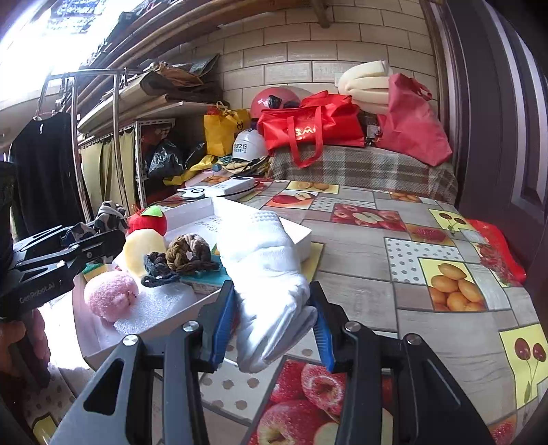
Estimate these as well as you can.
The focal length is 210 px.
**Question:** Tell me the distance between the camera and the spot at pixel (270, 217). In inches, please.
**Answer:** 4.9 in.

**Question:** Which sits further from the lens, the spot at pixel (289, 351) or the spot at pixel (371, 244)?
**Answer:** The spot at pixel (371, 244).

**Question:** How much farther off is the spot at pixel (403, 112) than the spot at pixel (335, 388) in inches?
**Answer:** 16.2 in.

